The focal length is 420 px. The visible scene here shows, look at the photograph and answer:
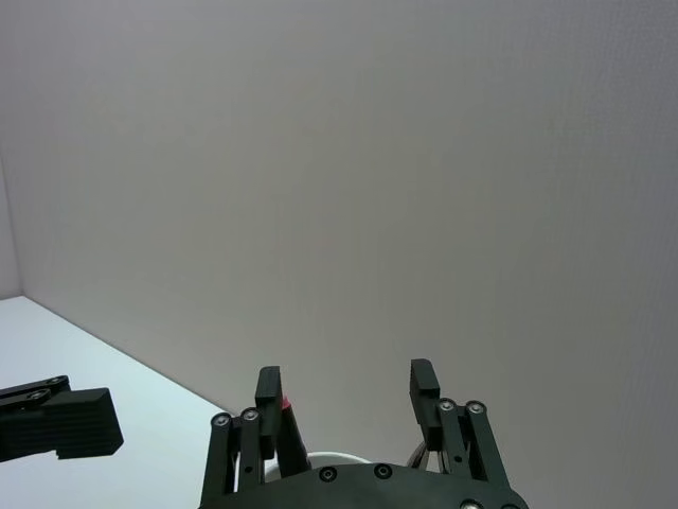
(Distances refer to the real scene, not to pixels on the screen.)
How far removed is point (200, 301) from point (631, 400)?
0.39 meters

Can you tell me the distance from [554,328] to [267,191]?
25.0 centimetres

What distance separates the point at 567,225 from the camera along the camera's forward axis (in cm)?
23.6

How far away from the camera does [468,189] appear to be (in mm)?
266

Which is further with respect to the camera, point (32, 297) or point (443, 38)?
point (32, 297)

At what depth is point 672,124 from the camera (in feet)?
0.66

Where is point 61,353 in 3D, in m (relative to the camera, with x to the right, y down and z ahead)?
(-0.360, 0.130, 0.542)

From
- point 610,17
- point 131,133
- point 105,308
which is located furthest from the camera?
point 105,308

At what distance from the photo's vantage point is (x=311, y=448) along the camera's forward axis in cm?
40.3

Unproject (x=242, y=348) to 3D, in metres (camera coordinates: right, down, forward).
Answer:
(-0.099, 0.098, 0.437)

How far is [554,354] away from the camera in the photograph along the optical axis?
25.4cm

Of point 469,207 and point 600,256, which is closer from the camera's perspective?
point 600,256

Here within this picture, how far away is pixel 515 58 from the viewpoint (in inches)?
9.28

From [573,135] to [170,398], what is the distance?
460mm

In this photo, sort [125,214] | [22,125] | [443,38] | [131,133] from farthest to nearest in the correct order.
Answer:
[22,125] > [125,214] > [131,133] > [443,38]

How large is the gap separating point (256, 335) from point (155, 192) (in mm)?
203

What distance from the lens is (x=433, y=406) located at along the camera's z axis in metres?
0.14

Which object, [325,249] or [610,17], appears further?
[325,249]

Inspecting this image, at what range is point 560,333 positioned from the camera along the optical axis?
9.83 inches

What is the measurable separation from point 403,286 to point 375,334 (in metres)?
0.05

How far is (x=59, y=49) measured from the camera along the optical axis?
53.7 centimetres

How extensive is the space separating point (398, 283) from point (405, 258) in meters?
0.02

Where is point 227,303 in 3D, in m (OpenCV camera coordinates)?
(-0.114, 0.051, 0.437)
